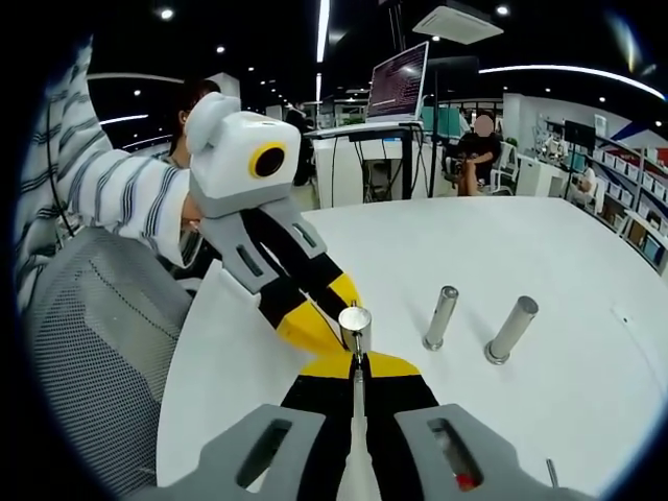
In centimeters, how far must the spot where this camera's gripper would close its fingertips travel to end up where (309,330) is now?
3.2

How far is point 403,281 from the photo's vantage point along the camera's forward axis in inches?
9.91

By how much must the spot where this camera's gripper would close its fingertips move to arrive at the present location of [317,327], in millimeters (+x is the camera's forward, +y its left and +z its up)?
(2, 22, 18)

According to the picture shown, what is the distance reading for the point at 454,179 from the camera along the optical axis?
6.343ft

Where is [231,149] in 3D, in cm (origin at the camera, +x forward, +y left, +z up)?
(10.4, 6.8, 6.1)

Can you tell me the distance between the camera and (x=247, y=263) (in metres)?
0.13

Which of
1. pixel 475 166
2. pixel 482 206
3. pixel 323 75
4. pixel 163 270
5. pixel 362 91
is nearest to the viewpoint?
pixel 163 270

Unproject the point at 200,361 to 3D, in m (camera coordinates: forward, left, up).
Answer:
(0.161, 0.143, -0.103)

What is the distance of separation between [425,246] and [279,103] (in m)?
5.48

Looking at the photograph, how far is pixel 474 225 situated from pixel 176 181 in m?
0.45

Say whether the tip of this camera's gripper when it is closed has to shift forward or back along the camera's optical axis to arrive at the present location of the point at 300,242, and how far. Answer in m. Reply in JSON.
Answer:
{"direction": "forward", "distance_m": 0.039}

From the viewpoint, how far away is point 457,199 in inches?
19.31

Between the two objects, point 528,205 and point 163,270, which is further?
point 528,205

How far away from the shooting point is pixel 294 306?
5.06 inches

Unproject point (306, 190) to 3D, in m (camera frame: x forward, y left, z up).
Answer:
(3.248, 0.641, 0.996)

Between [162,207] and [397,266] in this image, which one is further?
[397,266]

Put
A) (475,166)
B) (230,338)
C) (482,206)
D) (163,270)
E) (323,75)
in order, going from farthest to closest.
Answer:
(323,75), (475,166), (482,206), (163,270), (230,338)

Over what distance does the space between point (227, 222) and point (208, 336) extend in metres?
0.14

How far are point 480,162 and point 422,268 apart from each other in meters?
2.08

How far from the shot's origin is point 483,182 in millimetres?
1729

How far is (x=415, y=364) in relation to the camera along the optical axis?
16.1 centimetres

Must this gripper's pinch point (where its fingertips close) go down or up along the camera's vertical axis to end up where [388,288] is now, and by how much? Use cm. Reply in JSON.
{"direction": "up", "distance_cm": 2.5}

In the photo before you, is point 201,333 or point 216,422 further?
point 201,333

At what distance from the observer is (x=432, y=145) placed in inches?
60.08

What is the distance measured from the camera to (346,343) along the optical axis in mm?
130

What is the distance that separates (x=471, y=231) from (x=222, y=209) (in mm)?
376

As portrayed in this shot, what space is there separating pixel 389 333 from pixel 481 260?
18.5 centimetres
